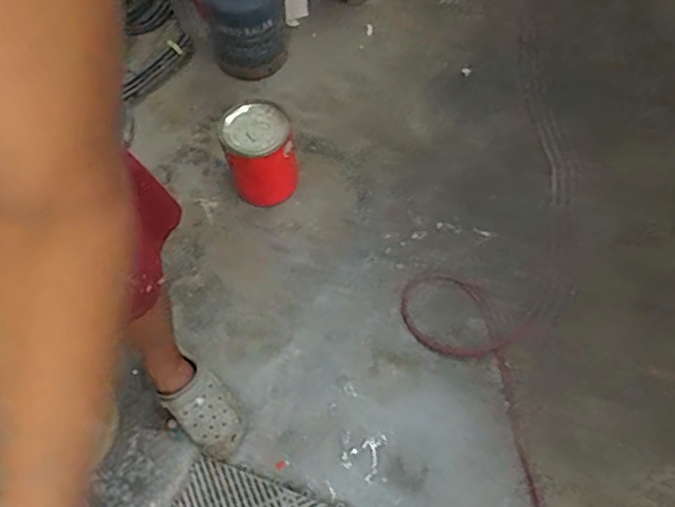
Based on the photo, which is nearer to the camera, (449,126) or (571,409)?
(571,409)

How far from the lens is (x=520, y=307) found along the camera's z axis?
131.3 cm

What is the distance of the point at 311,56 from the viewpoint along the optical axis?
5.537 ft

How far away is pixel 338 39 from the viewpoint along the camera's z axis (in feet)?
5.672

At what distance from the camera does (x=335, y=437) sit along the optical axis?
1215mm

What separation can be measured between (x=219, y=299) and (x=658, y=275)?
1017 mm

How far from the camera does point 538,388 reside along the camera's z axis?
1.241 m

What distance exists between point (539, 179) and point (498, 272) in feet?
0.898

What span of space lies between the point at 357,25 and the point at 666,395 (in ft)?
4.191

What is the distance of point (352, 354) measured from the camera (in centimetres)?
129.4

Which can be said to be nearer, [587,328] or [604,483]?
[604,483]

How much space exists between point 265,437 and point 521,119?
3.450ft

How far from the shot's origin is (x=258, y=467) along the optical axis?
1180mm

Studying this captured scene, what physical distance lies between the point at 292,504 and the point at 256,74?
1080 millimetres

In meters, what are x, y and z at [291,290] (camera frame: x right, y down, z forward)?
(-0.109, 0.088, 1.377)

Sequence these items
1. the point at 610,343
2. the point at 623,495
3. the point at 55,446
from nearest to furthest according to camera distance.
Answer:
the point at 55,446 < the point at 623,495 < the point at 610,343

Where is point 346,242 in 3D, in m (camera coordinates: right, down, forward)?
(0.021, -0.027, 1.422)

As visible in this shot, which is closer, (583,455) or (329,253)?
(583,455)

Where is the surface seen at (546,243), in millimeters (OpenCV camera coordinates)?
(494, -24, 1376)

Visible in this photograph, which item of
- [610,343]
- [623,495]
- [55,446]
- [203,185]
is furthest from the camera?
[203,185]

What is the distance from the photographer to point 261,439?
3.979ft

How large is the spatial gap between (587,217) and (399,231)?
1.479 ft

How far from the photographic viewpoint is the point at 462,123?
161.3cm
